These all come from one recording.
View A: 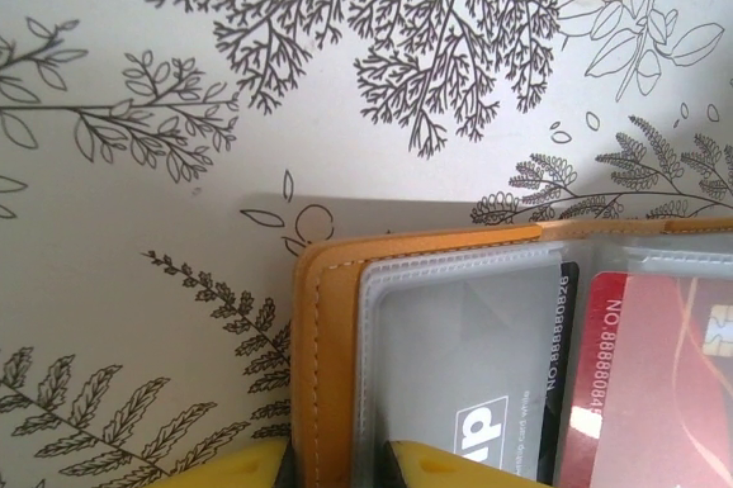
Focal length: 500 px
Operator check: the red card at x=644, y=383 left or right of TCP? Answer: right
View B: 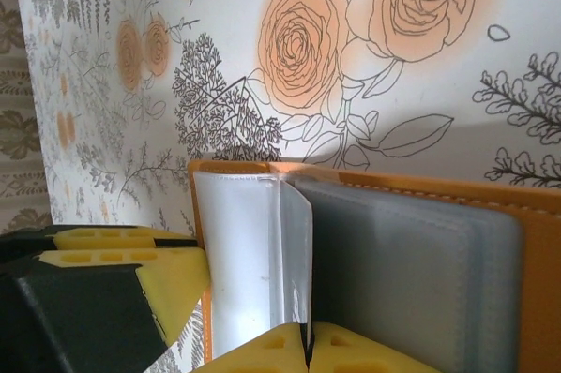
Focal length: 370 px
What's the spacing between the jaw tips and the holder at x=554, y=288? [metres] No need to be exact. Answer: 0.06
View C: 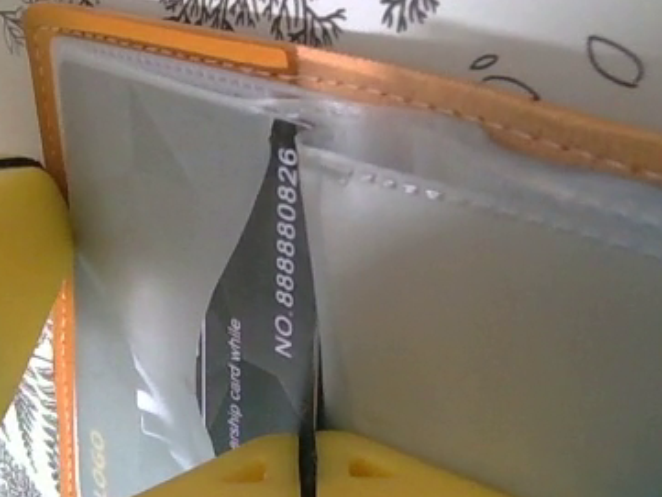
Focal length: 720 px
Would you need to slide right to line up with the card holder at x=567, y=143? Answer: Yes.
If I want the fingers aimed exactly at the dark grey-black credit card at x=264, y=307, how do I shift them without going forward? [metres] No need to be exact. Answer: 0.01 to the left and 0.02 up
